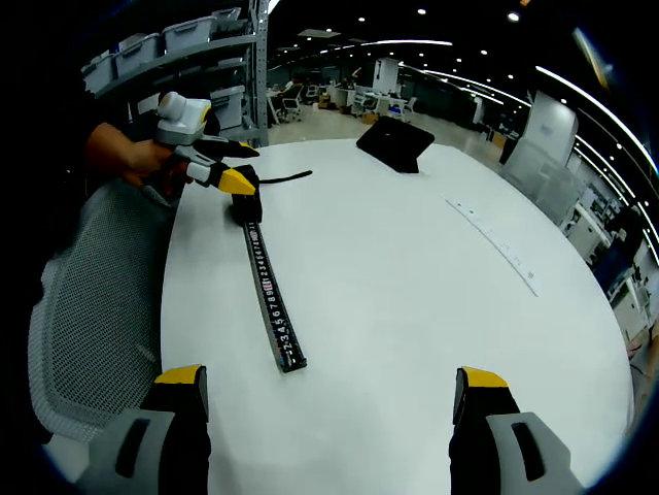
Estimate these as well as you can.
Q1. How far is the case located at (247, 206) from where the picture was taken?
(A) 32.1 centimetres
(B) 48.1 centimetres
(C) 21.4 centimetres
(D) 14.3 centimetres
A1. A

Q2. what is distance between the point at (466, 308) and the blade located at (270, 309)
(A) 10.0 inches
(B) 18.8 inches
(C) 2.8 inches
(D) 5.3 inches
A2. A

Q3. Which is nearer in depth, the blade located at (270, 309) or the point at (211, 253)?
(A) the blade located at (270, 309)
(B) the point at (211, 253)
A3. A

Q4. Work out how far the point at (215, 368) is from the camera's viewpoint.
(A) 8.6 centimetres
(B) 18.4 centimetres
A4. B

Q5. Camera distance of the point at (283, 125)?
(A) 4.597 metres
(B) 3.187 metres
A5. B

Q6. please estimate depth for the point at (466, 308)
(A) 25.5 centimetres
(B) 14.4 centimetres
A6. A

